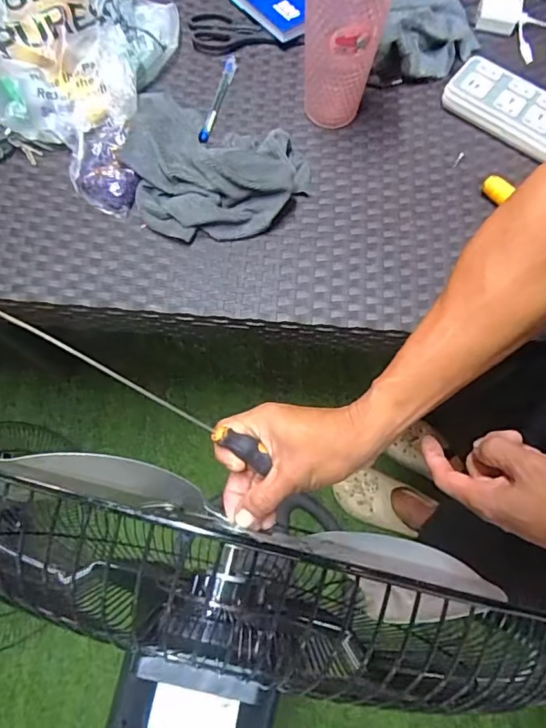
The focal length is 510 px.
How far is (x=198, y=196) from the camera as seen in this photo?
0.567m

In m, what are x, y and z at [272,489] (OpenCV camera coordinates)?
(-0.001, 0.090, 0.369)

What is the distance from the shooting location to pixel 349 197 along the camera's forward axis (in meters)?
0.613

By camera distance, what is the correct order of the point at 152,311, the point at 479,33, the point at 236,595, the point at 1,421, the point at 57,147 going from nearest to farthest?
the point at 236,595, the point at 152,311, the point at 57,147, the point at 479,33, the point at 1,421

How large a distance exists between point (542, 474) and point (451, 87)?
51.7cm

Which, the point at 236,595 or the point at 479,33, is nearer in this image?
the point at 236,595

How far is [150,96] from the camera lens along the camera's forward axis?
2.011 feet

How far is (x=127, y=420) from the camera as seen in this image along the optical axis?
1.233 metres

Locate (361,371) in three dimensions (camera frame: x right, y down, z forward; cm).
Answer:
(22.1, 1.5, 125.8)

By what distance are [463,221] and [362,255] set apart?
135 millimetres

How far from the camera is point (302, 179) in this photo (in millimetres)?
614

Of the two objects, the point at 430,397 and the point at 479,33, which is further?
the point at 479,33

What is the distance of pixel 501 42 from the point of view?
27.52 inches

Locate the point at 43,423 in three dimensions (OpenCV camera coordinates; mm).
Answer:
(-533, 135, 1191)

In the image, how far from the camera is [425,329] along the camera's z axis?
1.207 ft

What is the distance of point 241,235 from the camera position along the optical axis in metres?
0.585

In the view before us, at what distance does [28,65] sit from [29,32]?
0.115ft

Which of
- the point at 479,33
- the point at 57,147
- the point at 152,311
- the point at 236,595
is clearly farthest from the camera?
the point at 479,33

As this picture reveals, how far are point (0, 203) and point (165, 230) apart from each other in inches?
8.04

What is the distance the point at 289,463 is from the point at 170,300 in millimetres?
272

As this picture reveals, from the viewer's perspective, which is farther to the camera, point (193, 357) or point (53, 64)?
point (193, 357)

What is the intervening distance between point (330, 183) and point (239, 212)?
0.128m

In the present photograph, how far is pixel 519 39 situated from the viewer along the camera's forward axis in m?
0.694
